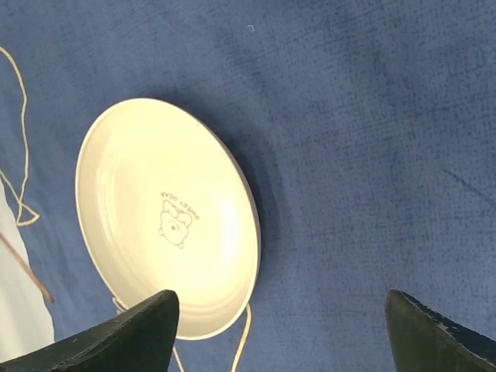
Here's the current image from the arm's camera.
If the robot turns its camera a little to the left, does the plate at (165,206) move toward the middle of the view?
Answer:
yes
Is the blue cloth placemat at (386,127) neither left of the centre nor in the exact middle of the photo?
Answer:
yes
